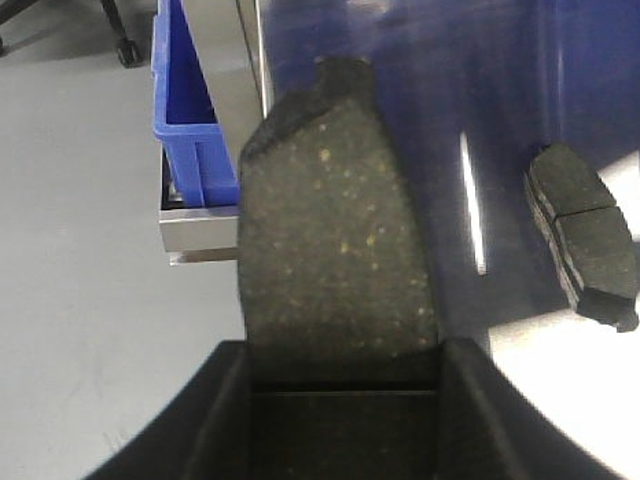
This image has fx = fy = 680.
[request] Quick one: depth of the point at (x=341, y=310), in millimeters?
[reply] The depth is 112 mm.
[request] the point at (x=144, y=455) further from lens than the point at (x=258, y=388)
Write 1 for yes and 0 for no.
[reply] 0
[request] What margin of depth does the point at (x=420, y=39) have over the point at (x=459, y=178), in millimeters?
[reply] The point at (x=420, y=39) sits 73 mm further back.
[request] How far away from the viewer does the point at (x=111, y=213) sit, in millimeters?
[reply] I'd estimate 1459 mm.
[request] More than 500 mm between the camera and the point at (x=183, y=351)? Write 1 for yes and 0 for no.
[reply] 1
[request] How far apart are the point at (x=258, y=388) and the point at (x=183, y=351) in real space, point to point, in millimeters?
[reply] Straight line: 1177 mm.
